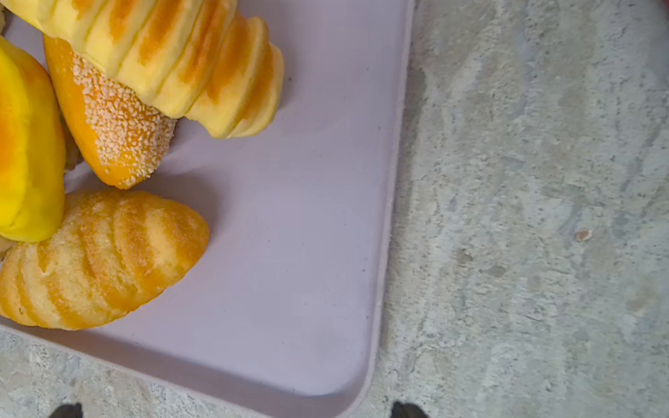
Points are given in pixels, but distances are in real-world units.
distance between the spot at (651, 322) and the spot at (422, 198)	8.8 cm.
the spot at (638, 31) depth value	21.2 cm.
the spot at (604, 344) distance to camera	20.8 cm.
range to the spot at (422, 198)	22.3 cm.
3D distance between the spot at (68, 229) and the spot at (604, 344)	23.0 cm.
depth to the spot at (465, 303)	21.8 cm.
